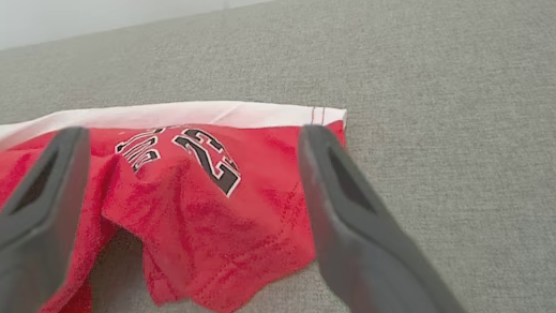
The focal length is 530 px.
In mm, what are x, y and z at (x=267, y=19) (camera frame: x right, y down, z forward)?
(-8, -102, 390)

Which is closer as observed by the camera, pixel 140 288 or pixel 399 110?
pixel 140 288

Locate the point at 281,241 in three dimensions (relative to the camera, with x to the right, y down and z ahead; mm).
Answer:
(0, 33, 214)

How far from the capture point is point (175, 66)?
356 millimetres

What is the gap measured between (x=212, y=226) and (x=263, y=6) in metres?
0.258

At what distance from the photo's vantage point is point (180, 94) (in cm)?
32.7

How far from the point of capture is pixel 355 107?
0.282 metres

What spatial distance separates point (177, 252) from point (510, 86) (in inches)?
7.13

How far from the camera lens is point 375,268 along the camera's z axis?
0.260 ft

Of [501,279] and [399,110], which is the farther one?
[399,110]

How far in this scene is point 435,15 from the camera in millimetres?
340

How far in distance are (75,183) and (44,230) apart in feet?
0.049

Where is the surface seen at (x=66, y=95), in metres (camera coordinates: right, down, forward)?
(-0.150, -0.042, 0.358)

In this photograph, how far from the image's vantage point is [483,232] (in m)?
0.218

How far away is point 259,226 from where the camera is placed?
0.208m

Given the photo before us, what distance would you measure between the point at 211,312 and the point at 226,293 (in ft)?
0.040

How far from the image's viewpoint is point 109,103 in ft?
1.109

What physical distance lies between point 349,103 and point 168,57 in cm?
15.2

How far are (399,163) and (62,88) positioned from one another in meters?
0.251

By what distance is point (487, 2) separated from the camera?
1.107 ft
